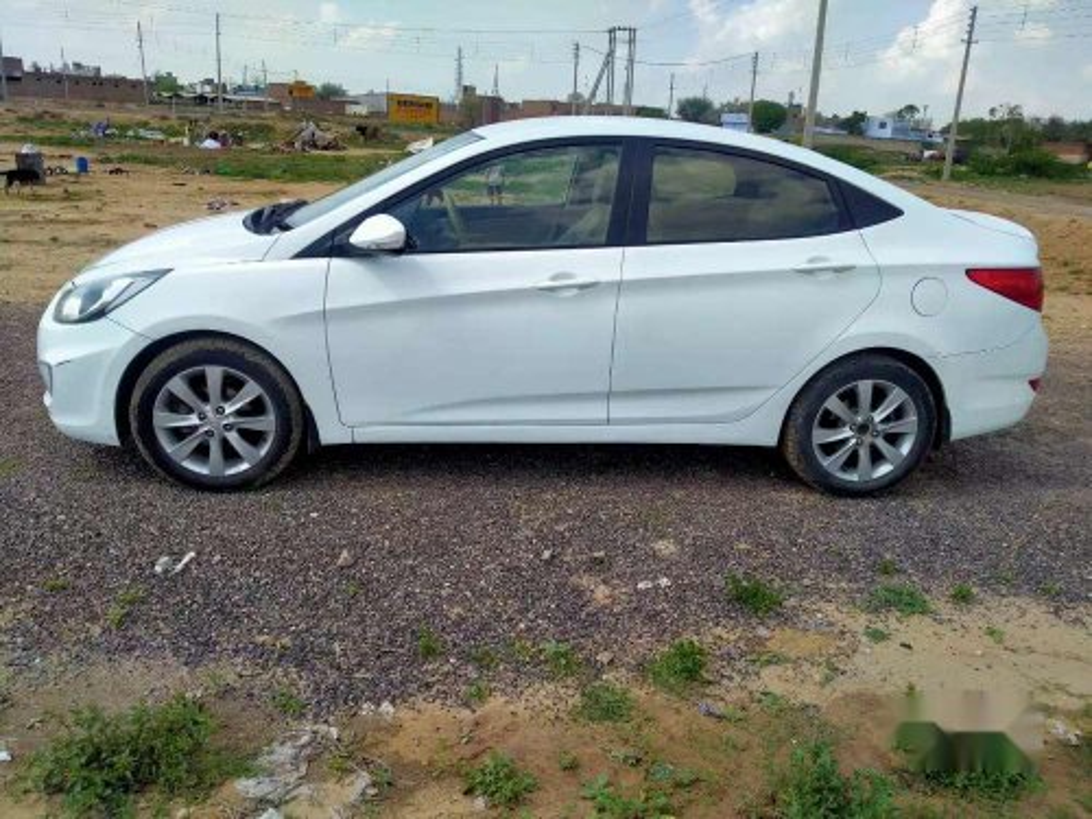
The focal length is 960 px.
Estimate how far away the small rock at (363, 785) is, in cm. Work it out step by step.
Edges: (364, 771), (363, 801)
Actual size ~ 8.2 cm
Size in pixels = sqrt((364 - 363)**2 + (801 - 771)**2) = 30 px
Distance from the camera = focal length * actual size / size in pixels = 960 * 8.2 / 30 = 262.4 cm
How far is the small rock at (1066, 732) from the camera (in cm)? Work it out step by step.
Edges: (1046, 721), (1081, 743)
Actual size ~ 12.6 cm
Size in pixels = sqrt((1081 - 1046)**2 + (743 - 721)**2) = 41 px
Distance from the camera = focal length * actual size / size in pixels = 960 * 12.6 / 41 = 295.0 cm
